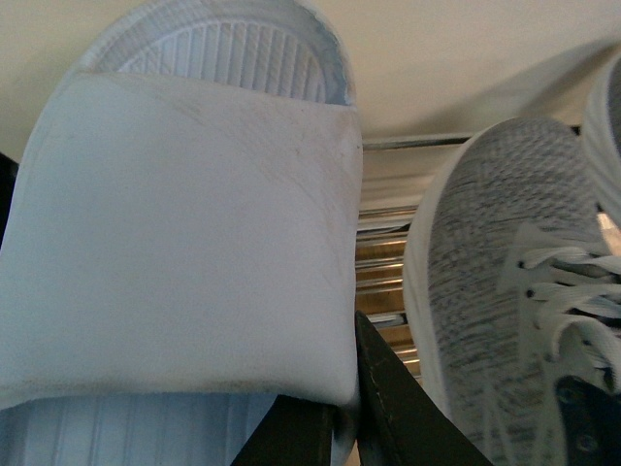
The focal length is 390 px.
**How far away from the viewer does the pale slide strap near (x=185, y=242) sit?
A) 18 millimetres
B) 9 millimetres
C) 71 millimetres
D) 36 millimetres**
C

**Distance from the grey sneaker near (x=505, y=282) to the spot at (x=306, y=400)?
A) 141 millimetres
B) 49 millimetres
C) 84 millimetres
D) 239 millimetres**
A

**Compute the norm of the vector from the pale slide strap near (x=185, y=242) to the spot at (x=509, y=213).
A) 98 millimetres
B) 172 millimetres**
B

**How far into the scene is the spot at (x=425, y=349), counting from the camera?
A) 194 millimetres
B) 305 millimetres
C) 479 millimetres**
A

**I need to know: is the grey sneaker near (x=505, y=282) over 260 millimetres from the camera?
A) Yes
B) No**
B

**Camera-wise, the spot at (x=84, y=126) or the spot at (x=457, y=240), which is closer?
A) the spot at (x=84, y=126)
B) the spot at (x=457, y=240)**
A

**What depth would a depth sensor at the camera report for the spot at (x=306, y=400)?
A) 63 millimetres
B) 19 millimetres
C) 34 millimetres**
A

